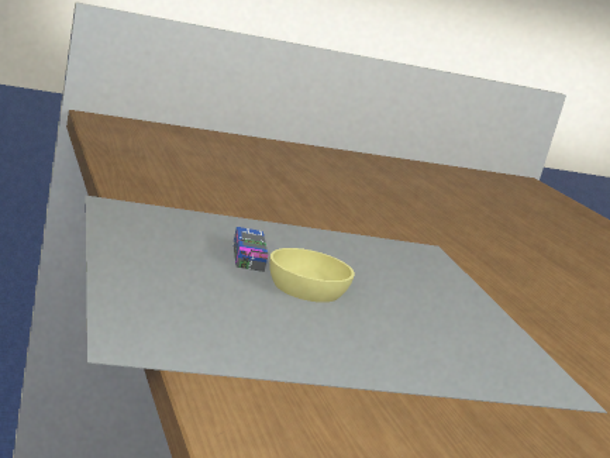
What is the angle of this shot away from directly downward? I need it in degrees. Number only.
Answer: 73
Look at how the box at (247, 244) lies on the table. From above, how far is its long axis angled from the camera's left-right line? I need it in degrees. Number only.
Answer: 83
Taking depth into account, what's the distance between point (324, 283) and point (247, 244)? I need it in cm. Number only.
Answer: 10.4
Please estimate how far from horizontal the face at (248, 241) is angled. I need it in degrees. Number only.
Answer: 0
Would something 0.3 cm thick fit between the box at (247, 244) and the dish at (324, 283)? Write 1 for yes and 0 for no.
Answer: 1
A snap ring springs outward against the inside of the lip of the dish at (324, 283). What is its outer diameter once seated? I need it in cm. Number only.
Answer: 7.6
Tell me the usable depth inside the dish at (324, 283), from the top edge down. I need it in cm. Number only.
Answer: 1.8
